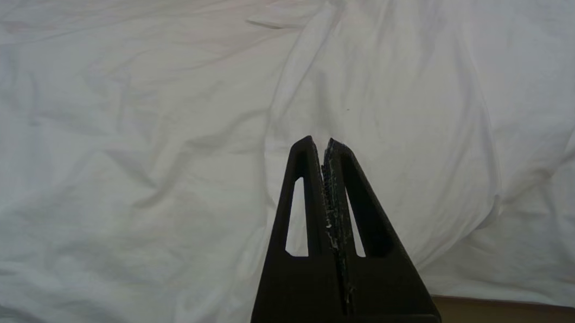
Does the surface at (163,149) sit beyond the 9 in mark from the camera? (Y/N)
Y.
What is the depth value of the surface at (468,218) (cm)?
35.0
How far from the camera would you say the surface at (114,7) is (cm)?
66.5
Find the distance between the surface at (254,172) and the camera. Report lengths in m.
0.399
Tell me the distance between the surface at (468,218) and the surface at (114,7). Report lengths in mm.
695
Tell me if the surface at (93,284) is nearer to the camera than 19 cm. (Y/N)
N.
